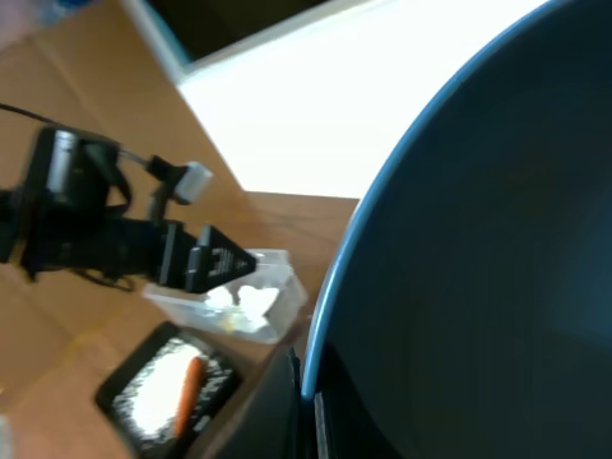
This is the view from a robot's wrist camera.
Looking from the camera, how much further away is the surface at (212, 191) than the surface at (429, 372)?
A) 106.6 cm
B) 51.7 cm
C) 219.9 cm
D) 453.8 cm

A

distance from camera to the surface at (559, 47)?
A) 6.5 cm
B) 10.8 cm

B

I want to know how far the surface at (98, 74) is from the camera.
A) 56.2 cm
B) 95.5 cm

B

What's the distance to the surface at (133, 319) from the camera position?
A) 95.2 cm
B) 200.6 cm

A

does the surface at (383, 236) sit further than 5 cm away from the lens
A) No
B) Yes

B

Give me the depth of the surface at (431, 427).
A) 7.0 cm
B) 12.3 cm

B

